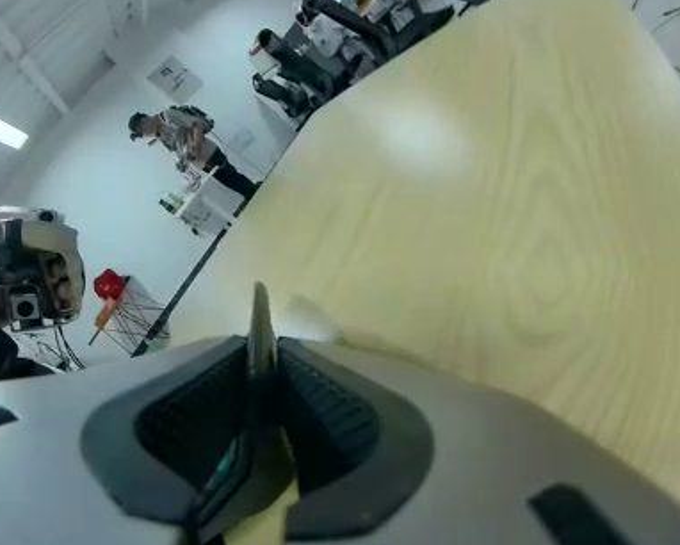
Question: camera to the spot at pixel 178,284 distance pls
Measure in feet. Say it as you would aloud.
Answer: nine feet

Question: Along the viewing direction, how far away is the spot at pixel 18,175? Measure in feet. Say it as you would aloud.
Answer: five feet

Question: Quick one: depth of the spot at pixel 93,316? Measure in feet. Say it as you would aloud.
Answer: eight feet

Question: How much depth separates the spot at pixel 376,138 from the spot at pixel 111,70? Measure in feet. Say it as you would aloud.
Answer: five feet

Question: Depth reading at the spot at pixel 164,325? Measure in feet. Say it as you would aloud.
Answer: nine feet

